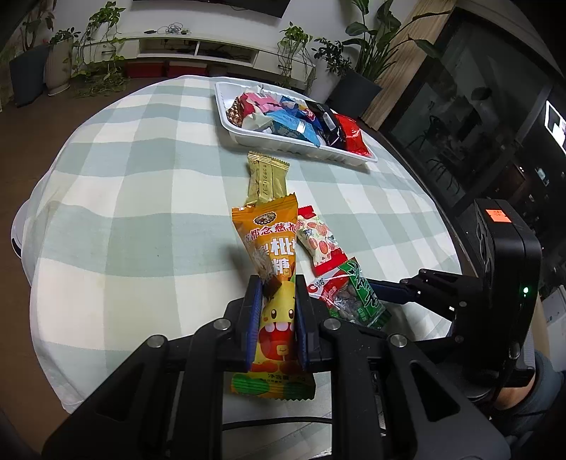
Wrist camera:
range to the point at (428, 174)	207.4 cm
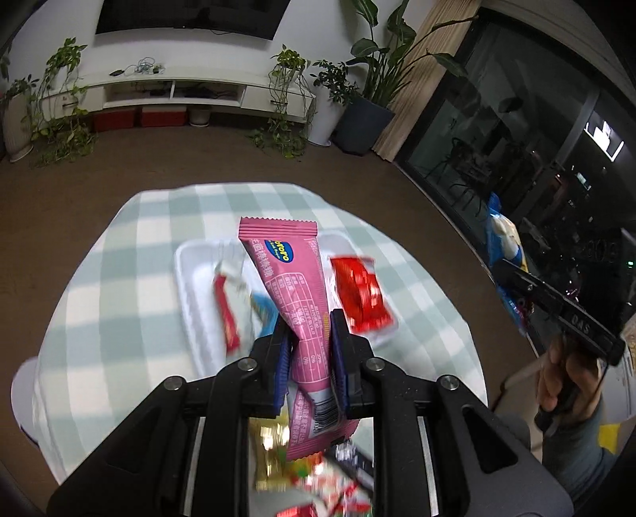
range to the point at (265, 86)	134.6 cm
